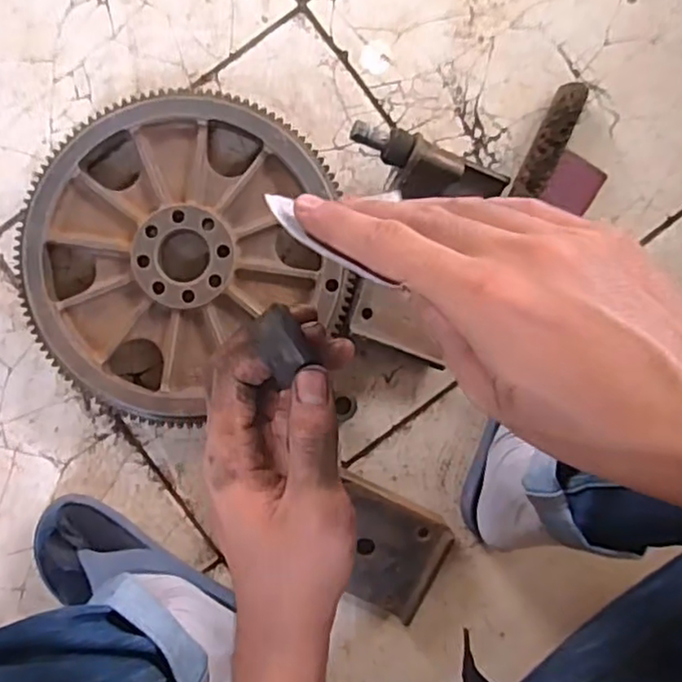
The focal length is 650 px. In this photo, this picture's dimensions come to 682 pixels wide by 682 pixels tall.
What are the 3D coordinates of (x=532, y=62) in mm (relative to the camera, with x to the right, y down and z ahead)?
(192, -283, 682)

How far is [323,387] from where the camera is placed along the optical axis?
0.26 m

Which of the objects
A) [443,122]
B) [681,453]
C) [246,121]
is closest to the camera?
[681,453]

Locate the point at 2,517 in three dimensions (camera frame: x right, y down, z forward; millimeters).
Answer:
(-347, 181, 636)

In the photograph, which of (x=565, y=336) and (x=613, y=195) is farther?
(x=613, y=195)

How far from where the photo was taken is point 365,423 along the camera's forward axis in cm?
66.1

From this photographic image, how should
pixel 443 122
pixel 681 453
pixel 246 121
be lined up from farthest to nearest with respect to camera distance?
pixel 443 122, pixel 246 121, pixel 681 453

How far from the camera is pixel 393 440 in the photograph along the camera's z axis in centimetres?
66.9

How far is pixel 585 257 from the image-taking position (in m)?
0.22

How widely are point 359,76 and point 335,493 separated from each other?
0.53m

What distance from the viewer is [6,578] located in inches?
25.04

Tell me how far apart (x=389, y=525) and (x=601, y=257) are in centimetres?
47.7

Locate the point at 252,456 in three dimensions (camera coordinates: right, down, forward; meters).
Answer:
(-0.037, 0.048, 0.263)

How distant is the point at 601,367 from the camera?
0.666ft

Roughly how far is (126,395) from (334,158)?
1.036 ft

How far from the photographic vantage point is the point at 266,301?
62.5 centimetres

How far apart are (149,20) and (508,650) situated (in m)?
0.74

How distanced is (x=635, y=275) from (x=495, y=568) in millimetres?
522

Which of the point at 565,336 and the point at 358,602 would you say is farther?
the point at 358,602

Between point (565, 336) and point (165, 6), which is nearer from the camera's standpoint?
point (565, 336)

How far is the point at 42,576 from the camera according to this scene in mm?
609

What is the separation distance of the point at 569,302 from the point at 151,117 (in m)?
0.51

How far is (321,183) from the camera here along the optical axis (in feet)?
2.03
